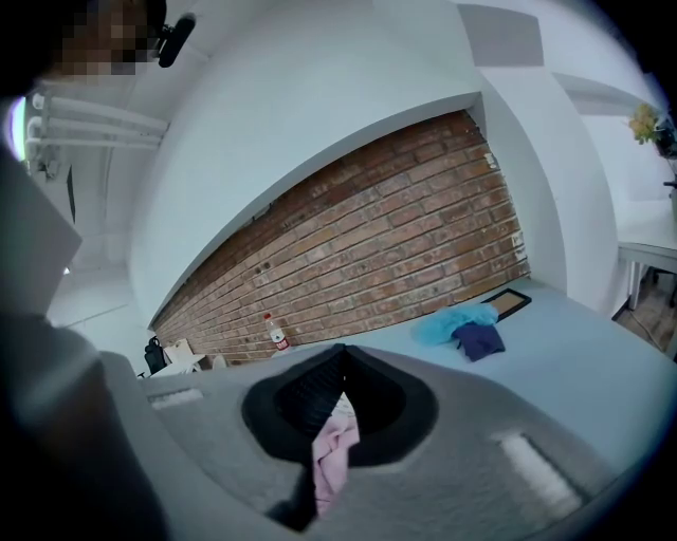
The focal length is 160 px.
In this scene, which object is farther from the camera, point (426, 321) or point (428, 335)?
point (426, 321)

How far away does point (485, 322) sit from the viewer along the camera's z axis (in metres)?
0.328

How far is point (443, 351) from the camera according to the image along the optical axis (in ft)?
1.175

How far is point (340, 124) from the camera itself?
15.57 inches

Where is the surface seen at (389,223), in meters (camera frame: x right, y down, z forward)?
(0.173, -0.152, 0.546)

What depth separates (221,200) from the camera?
22.82 inches

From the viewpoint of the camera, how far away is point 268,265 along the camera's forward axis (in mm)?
732

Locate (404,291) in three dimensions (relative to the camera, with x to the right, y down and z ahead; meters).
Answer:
(0.239, 0.094, 0.574)

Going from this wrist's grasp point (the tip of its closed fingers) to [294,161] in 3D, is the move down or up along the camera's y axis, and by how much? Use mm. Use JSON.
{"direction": "up", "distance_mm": 397}

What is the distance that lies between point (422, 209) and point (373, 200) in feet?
0.574

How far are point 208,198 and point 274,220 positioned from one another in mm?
362

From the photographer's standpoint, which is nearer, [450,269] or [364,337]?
[450,269]

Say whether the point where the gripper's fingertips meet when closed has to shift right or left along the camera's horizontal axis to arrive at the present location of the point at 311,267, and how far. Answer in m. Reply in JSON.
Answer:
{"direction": "left", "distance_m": 0.118}

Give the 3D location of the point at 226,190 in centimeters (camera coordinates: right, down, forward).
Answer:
(-48.8, -32.3, 56.2)

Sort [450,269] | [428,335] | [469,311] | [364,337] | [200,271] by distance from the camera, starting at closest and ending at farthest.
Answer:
[469,311] → [428,335] → [450,269] → [364,337] → [200,271]

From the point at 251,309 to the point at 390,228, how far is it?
2.747ft

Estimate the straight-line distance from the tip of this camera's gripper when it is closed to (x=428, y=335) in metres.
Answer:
0.444

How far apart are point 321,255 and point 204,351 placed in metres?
1.665

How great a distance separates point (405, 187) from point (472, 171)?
0.261 meters

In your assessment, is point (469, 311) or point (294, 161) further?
point (294, 161)

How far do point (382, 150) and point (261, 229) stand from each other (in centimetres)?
61.8

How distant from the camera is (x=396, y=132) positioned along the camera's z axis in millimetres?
468

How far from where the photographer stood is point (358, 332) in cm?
66.1

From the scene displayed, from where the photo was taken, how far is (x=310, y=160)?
0.454 meters

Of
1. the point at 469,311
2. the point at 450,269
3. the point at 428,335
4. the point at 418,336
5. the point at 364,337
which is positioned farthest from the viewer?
the point at 364,337

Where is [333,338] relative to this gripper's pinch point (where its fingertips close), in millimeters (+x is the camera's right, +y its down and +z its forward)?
(-27, 285, 597)

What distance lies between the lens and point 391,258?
1.858ft
